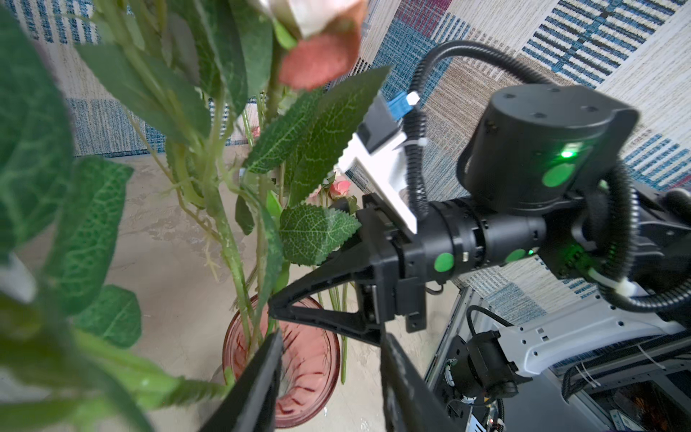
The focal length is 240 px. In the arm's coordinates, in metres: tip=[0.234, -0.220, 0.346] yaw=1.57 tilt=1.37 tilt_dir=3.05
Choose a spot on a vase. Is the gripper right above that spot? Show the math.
Vase: pixel (310, 359)
Spot straight below the gripper: below the picture
Error right in the picture ≈ 0.041 m
Error up in the picture ≈ 0.052 m
Picture right, in the arm's axes = (cos(yaw), sin(yaw)) = (cos(1.57), sin(1.57)) = (0.001, 1.000)
Picture up, in the arm's axes = (-sin(yaw), cos(yaw)) = (-1.000, 0.001)
Move = error right × picture right + error up × picture up = 0.041 × (0.001, 1.000) + 0.052 × (-1.000, 0.001) = (-0.052, 0.041) m
Goal = tip + move = (0.234, -0.220) + (-0.052, 0.041) = (0.182, -0.179) m
Length of the move = √((-0.052)² + 0.041²) = 0.066 m
Lined up (within 0.02 m)? 0.066 ≥ 0.02, so no
